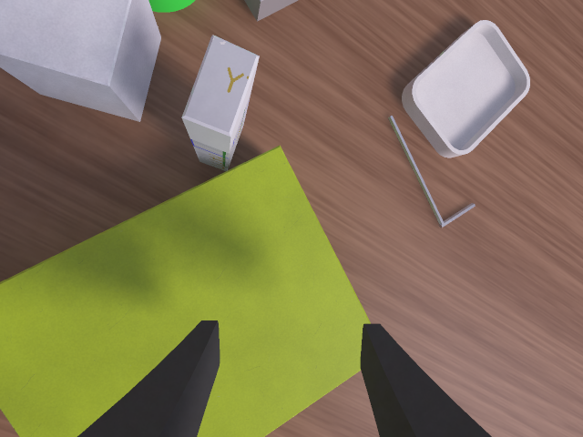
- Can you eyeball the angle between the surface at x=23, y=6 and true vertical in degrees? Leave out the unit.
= 90
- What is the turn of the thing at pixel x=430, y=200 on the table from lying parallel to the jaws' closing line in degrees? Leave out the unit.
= 60
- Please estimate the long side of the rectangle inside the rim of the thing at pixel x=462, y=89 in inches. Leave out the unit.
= 2.8
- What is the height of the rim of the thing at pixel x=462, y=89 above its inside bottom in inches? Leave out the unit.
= 0.3
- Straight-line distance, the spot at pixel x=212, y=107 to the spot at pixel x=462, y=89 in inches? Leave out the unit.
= 6.8
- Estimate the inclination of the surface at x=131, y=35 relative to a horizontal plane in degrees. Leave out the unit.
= 90
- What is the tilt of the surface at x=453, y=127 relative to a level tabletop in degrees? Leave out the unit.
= 0
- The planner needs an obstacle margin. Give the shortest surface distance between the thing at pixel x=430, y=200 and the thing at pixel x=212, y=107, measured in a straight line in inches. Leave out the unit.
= 3.4
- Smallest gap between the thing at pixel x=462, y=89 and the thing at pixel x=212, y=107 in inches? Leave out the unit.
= 3.8
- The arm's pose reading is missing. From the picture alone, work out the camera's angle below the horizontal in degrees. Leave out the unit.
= 77
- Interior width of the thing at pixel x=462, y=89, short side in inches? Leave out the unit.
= 2.0
